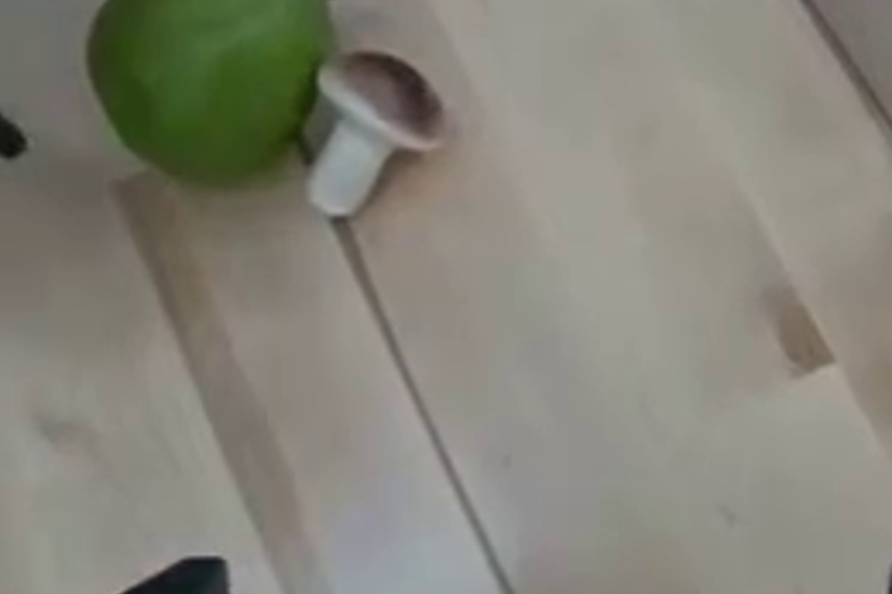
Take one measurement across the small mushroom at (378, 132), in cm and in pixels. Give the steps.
Actual span ≈ 2.9 cm
Edge pixels: (373, 191), (386, 55)
Span in pixels = √((386 - 373)² + (191 - 55)²) = 137 px
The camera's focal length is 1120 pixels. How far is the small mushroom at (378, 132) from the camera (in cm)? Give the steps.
Depth = focal length × actual span / span in pixels = 1120 × 2.9 / 137 = 23.7 cm
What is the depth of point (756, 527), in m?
0.237
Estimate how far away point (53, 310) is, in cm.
25.8
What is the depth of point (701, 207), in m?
0.251
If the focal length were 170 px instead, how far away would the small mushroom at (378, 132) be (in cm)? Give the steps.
Depth = focal length × actual span / span in pixels = 170 × 2.9 / 137 = 3.6 cm
